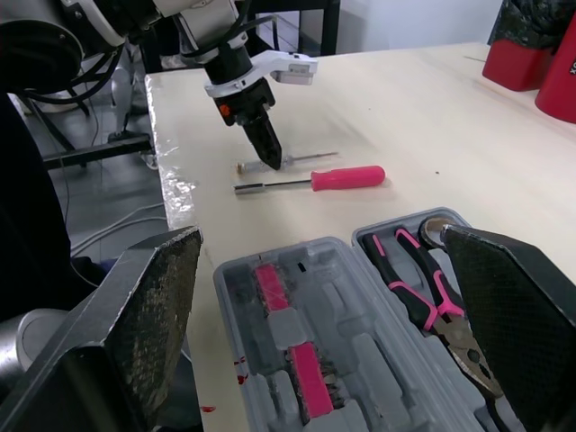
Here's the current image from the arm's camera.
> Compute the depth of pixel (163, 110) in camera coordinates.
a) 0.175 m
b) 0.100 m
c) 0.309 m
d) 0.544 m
d)
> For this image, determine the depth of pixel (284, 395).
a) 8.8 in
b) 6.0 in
a)
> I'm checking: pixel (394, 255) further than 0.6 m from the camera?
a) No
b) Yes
a)
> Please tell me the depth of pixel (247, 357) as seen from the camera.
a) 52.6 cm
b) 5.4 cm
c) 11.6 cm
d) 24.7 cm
d)
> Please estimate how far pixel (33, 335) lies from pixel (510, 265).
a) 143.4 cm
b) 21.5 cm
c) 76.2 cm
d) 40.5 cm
d)
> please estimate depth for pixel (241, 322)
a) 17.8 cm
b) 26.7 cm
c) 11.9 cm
b)
